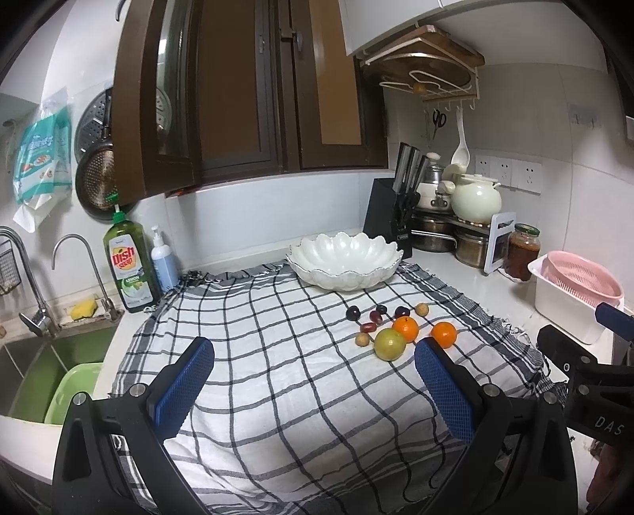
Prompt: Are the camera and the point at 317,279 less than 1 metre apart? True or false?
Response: True

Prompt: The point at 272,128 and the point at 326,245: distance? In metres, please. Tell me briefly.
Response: Close to 0.439 metres.

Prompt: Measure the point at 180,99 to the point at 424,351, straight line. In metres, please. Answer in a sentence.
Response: They're about 0.686 metres apart.

